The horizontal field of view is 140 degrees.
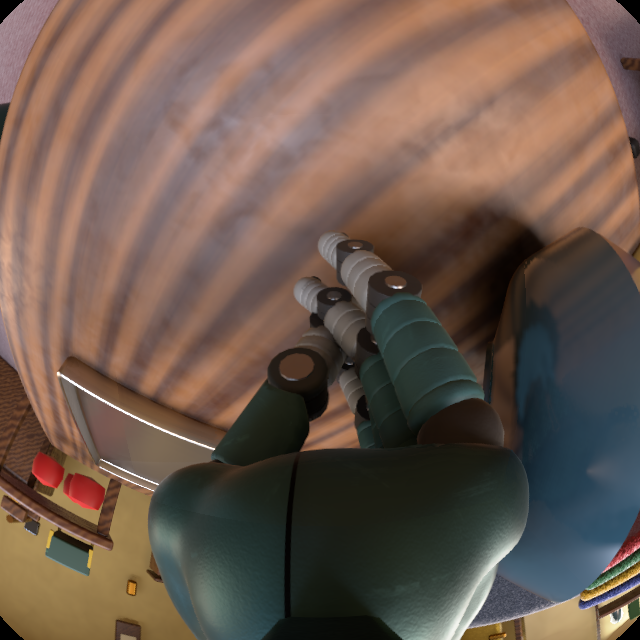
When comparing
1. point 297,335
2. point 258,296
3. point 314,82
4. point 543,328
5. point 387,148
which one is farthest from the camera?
point 297,335

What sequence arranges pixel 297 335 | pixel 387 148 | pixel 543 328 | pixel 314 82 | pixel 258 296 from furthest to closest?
pixel 297 335 → pixel 258 296 → pixel 387 148 → pixel 314 82 → pixel 543 328

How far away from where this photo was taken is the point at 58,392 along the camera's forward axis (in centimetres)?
29.2

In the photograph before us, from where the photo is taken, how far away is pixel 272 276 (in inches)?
7.06

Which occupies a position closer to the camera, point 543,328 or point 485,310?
point 543,328

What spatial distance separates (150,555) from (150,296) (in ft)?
12.240

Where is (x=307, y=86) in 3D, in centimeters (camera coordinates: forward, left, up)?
(10.4, 0.7, 12.8)

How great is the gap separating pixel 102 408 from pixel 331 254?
16.39 inches

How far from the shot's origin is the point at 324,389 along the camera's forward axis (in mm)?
97

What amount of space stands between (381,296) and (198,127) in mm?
144

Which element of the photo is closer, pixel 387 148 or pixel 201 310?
pixel 387 148

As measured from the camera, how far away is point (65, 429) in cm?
40.5

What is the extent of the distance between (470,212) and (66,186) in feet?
0.998

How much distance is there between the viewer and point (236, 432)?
75 millimetres

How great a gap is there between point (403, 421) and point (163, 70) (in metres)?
0.213

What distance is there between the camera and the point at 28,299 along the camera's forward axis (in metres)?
0.174

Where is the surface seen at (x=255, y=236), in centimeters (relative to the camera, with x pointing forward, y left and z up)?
(16.1, 4.2, 5.4)

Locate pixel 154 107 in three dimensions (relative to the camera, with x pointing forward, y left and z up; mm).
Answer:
(100, 101, 129)

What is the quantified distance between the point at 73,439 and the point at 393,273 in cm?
86.3

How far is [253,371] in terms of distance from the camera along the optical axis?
240mm

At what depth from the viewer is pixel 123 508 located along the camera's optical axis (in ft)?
6.356

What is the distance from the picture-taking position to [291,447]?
7.7 cm
